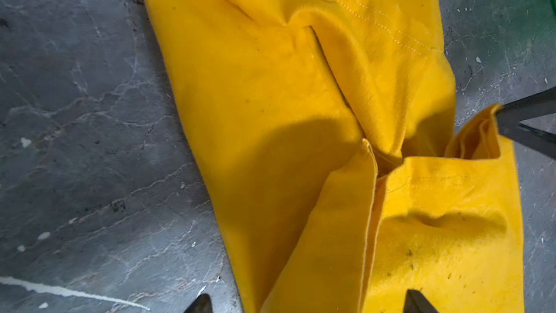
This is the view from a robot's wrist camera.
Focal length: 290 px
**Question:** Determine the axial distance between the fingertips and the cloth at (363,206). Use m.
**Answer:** 0.047 m

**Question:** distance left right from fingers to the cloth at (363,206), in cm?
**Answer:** 2.5 cm to the right

